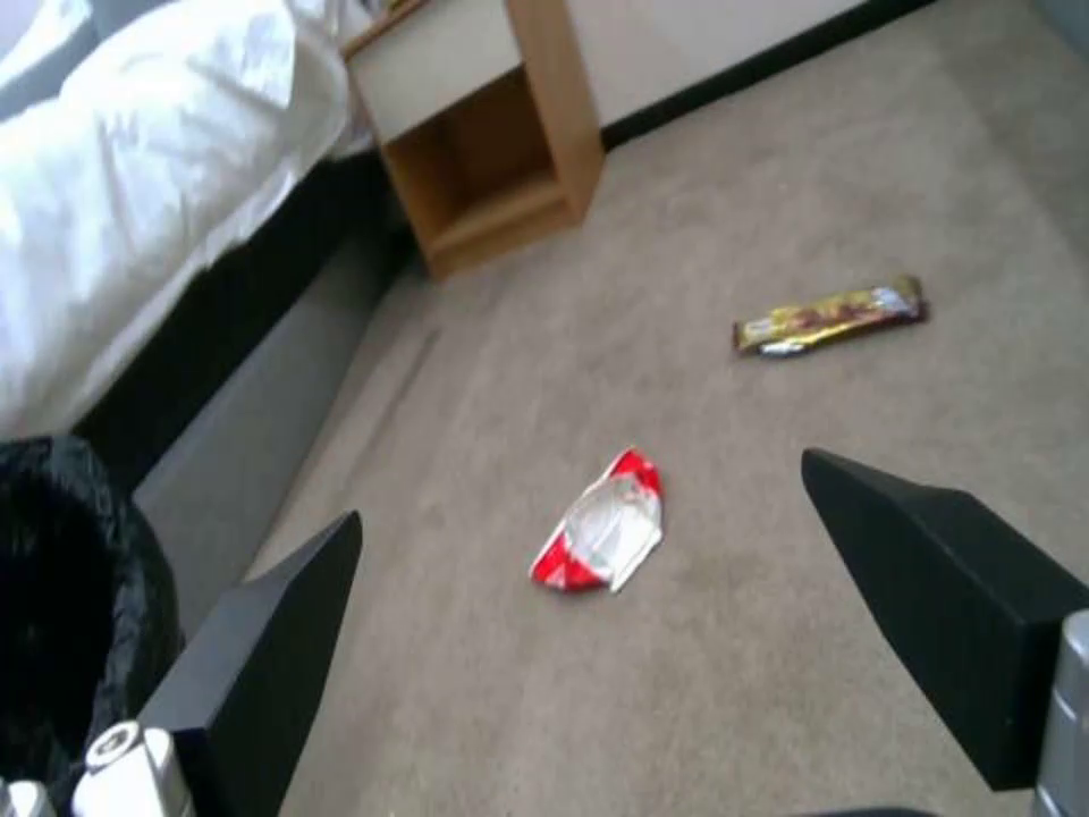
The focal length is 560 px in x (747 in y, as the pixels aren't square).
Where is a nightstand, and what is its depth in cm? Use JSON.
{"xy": [466, 143], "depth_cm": 148.4}
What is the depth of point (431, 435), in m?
0.912
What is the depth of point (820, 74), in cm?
112.9
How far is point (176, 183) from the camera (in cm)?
84.8
